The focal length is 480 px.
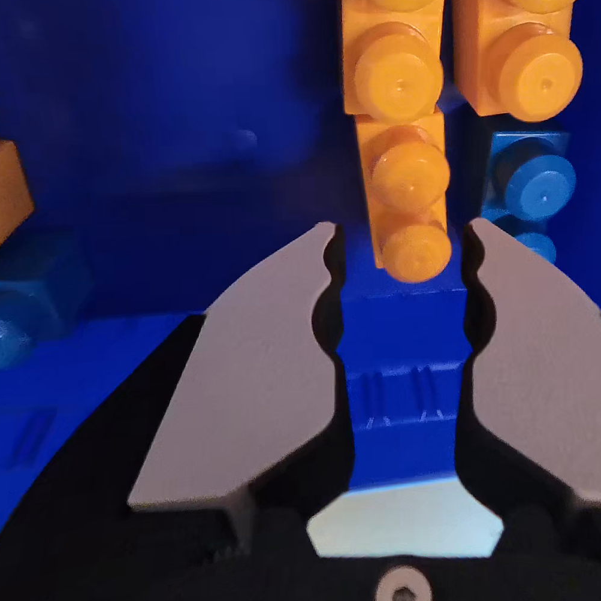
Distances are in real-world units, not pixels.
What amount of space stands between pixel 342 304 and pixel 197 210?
0.282 feet

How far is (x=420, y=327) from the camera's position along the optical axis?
0.241 metres

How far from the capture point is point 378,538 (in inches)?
18.19

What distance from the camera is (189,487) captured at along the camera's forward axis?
7.1 centimetres

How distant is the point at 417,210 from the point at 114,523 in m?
0.112

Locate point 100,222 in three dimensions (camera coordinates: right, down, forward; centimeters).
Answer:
(-8.4, -3.6, 23.5)

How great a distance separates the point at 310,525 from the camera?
440mm

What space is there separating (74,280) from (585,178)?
218 millimetres

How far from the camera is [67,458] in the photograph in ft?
0.255

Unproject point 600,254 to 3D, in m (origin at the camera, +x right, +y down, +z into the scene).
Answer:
(0.117, -0.018, 0.167)

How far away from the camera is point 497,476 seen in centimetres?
6.8

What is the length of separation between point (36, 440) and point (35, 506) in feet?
0.571

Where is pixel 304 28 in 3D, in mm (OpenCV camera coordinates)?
(3, -103, 177)

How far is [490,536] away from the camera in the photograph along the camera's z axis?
47.7cm

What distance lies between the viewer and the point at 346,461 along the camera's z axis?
0.080 metres

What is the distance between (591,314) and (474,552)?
505mm

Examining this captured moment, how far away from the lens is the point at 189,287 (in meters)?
0.258
